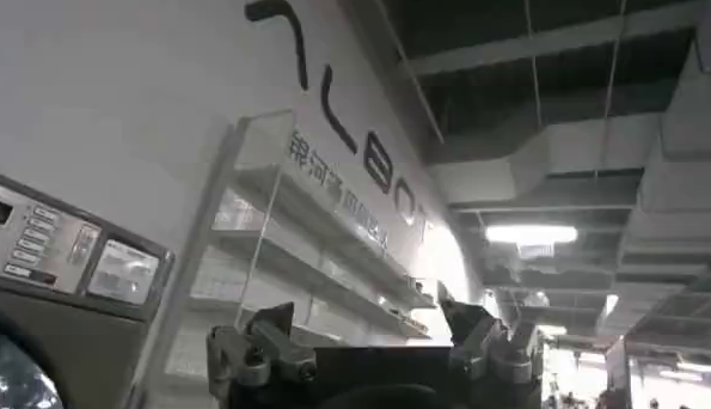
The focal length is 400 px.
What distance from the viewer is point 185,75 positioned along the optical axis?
1804mm

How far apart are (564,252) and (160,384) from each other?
6.930 meters

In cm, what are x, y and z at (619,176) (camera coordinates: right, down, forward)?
(345.8, -36.5, 516.8)

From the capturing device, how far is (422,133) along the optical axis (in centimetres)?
486.3

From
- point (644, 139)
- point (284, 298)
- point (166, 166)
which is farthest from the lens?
point (644, 139)

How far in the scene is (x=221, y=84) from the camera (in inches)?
78.50

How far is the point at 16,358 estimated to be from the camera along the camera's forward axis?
50.1cm

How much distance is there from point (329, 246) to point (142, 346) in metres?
2.109

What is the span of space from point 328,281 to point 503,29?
2.755 meters

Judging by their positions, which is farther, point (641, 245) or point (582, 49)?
point (641, 245)

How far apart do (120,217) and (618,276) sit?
7.683 meters

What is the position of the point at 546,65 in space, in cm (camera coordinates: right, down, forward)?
(197.3, -143.2, 411.7)

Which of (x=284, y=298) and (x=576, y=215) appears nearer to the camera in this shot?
(x=284, y=298)

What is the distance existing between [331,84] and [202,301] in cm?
191.0

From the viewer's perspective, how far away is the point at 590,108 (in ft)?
13.979

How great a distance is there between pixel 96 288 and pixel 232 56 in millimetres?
1741

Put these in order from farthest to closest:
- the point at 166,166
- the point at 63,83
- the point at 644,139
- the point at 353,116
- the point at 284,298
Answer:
the point at 644,139 > the point at 353,116 > the point at 284,298 > the point at 166,166 > the point at 63,83

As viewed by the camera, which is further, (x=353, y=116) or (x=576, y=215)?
(x=576, y=215)

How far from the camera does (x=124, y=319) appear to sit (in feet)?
2.061

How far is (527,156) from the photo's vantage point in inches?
184.48

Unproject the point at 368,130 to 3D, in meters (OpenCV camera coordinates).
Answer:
(0.115, -0.643, 3.516)

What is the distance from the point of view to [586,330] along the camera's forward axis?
7.368 meters

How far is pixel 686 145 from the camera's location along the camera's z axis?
3786mm
